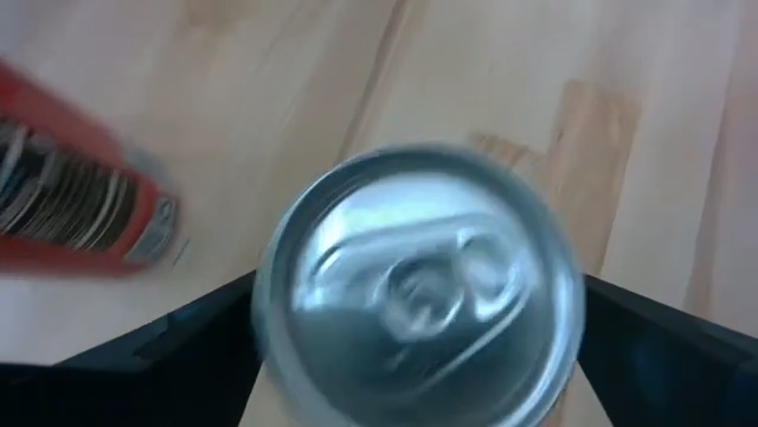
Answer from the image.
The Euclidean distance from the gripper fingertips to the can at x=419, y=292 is 0.022 metres.
